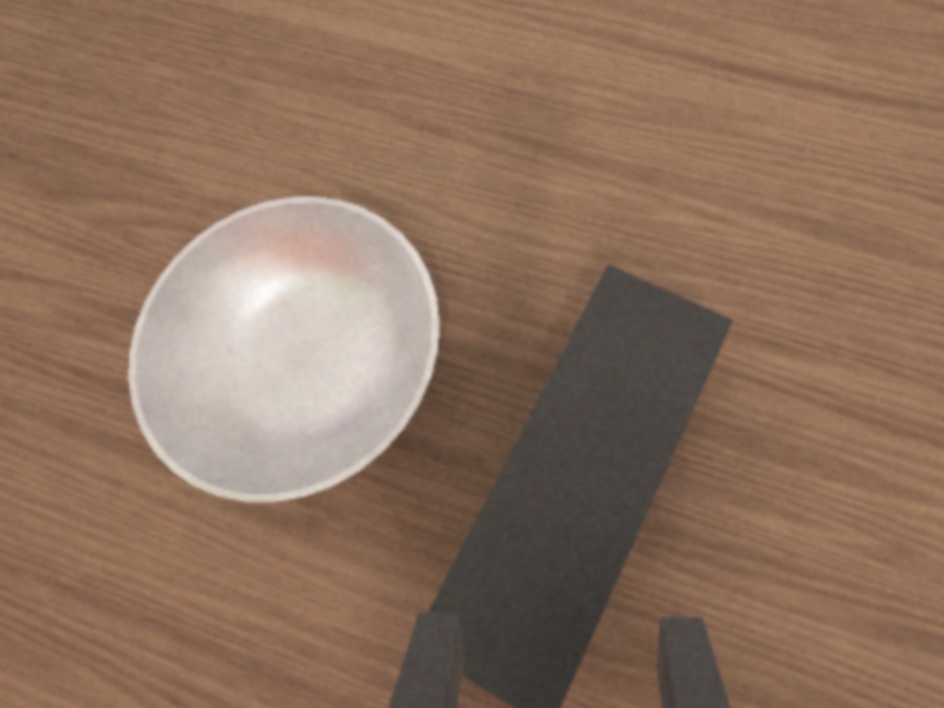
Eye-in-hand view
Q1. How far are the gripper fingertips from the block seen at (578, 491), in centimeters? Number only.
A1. 14.5

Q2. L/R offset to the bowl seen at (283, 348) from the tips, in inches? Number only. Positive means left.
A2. +5.6

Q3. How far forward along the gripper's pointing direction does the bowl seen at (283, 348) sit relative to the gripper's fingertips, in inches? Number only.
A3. 9.1

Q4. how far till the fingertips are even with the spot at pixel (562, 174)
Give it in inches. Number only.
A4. 11.5

